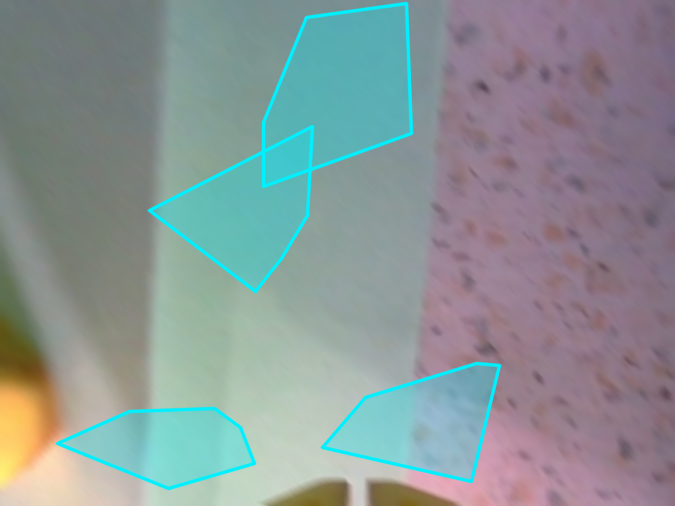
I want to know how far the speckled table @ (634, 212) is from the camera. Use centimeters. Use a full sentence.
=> Relative to the camera, the speckled table @ (634, 212) sits at a depth of 8.7 centimeters.
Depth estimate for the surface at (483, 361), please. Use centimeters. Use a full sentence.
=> The depth at the surface at (483, 361) is 10.5 centimeters.
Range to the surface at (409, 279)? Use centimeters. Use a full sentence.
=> Measured from the camera, the surface at (409, 279) is 11.0 centimeters away.
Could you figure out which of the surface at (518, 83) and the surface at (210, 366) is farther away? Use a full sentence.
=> Checking the surface at (518, 83) against the surface at (210, 366), the farther from the camera turns out to be the surface at (210, 366).
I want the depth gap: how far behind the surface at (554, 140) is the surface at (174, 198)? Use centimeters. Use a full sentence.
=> Behind the surface at (554, 140), at a greater camera distance, sits the surface at (174, 198), by 4.9 centimeters.
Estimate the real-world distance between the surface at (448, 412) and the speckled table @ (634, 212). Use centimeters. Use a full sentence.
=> The surface at (448, 412) and the speckled table @ (634, 212) sit about 4.8 centimeters from each other.
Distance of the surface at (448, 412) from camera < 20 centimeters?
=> Yes
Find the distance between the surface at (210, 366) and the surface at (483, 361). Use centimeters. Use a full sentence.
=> The 3D distance between the surface at (210, 366) and the surface at (483, 361) comes to 6.8 centimeters.
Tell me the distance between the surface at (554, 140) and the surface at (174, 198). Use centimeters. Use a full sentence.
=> From the surface at (554, 140) to the surface at (174, 198) it is 8.4 centimeters.
